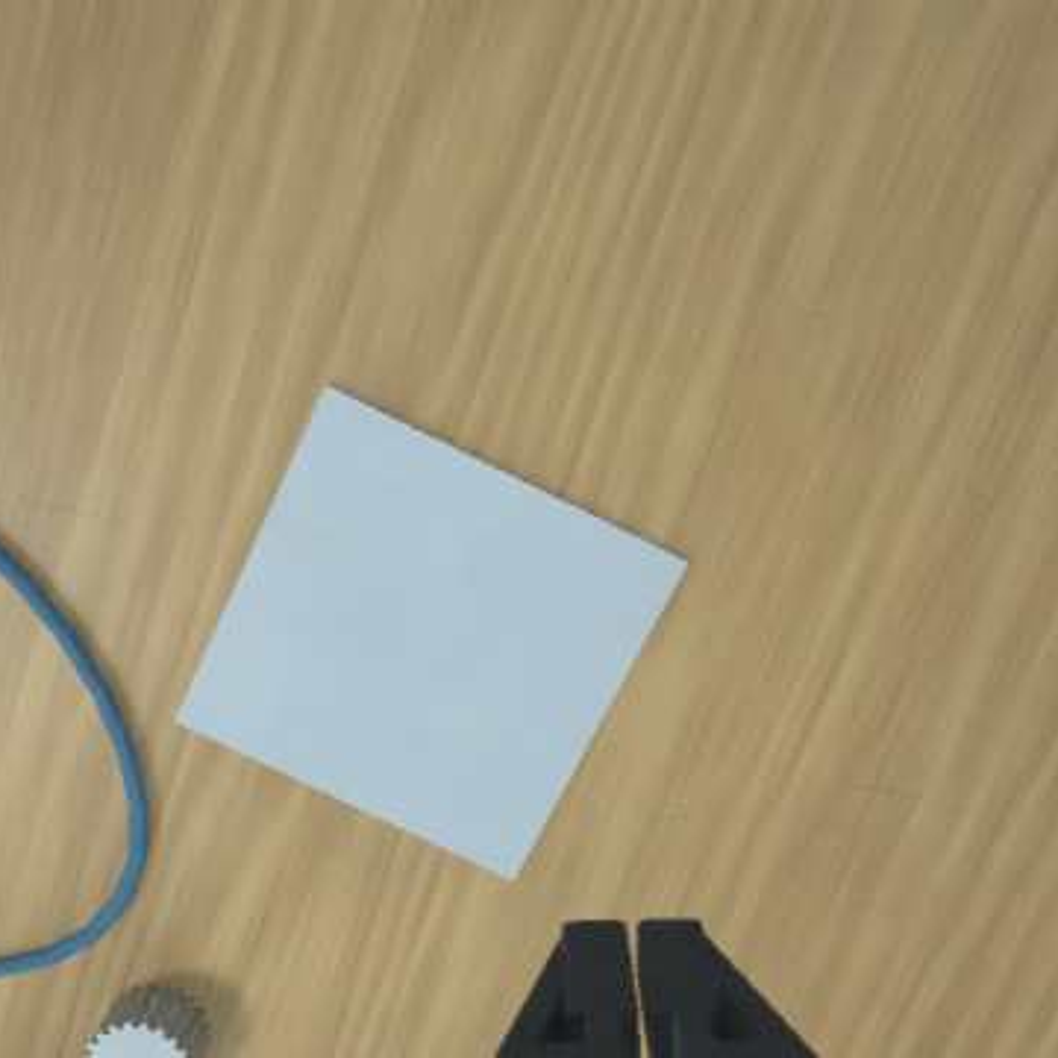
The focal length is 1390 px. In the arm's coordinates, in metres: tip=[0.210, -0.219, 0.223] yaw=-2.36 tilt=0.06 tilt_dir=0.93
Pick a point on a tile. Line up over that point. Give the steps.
Tile: pixel (427, 633)
Going straight down, the gripper lands at: (612, 502)
Gap right in the image ≈ -0.049 m
Gap up in the image ≈ -0.034 m
Image right, in the arm's axes = (cos(yaw), sin(yaw)) = (cos(-2.36), sin(-2.36)) = (-0.710, -0.704)
Image up, in the arm's axes = (-sin(yaw), cos(yaw)) = (0.704, -0.710)
Move = gap right × image right + gap up × image up = -0.049 × (-0.710, -0.704) + (-0.034) × (0.704, -0.710) = (0.011, 0.059) m
Target = tip + move = (0.210, -0.219) + (0.011, 0.059) = (0.221, -0.160) m
Distance to move = √(0.011² + 0.059²) = 0.060 m
Lined up before moving (within 0.02 m)? 0.060 ≥ 0.02, so no
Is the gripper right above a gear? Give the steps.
Gear: pixel (151, 1027)
Going straight down, the gripper lands at: (612, 502)
Gap right in the image ≈ -0.130 m
Gap up in the image ≈ -0.143 m
Image right, in the arm's axes = (cos(yaw), sin(yaw)) = (cos(-2.36), sin(-2.36)) = (-0.710, -0.704)
Image up, in the arm's axes = (-sin(yaw), cos(yaw)) = (0.704, -0.710)
Move = gap right × image right + gap up × image up = -0.130 × (-0.710, -0.704) + (-0.143) × (0.704, -0.710) = (-0.008, 0.193) m
Target = tip + move = (0.210, -0.219) + (-0.008, 0.193) = (0.202, -0.026) m
Distance to move = √((-0.008)² + 0.193²) = 0.193 m
Lined up (within 0.02 m)? 0.193 ≥ 0.02, so no
